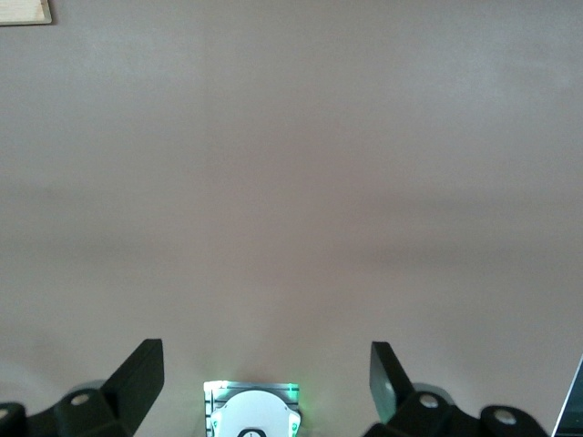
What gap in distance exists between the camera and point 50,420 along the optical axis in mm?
100

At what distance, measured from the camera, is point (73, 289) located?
65.7 cm

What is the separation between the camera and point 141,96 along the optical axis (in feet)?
1.806

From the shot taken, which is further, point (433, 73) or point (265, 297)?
point (265, 297)

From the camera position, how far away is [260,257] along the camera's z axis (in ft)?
2.104

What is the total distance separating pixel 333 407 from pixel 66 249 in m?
0.621

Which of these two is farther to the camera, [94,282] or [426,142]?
[94,282]

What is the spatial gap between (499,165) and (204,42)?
20.39 inches

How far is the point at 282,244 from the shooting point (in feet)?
2.080

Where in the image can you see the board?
(23, 12)

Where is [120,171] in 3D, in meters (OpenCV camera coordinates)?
(-0.290, -0.081, 0.588)

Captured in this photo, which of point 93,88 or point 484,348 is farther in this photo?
point 484,348

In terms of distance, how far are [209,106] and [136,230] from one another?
0.254 meters

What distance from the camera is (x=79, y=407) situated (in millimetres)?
101

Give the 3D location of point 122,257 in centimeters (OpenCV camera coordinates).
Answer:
(-31.1, 6.8, 63.8)

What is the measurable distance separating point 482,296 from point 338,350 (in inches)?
11.78

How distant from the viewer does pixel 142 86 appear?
1.791 ft

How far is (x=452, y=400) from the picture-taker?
29.77 inches
